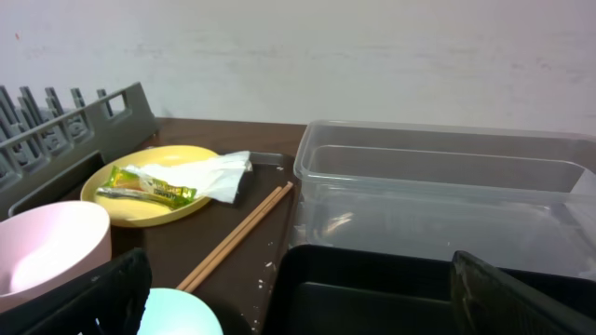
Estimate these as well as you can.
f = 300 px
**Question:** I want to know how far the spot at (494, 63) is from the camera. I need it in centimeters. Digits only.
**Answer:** 51.6

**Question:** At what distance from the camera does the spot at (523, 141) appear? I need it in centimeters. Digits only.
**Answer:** 34.8

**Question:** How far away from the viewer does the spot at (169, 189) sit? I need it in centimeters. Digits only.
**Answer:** 38.6

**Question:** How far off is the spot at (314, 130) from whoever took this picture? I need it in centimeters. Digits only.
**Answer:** 35.8

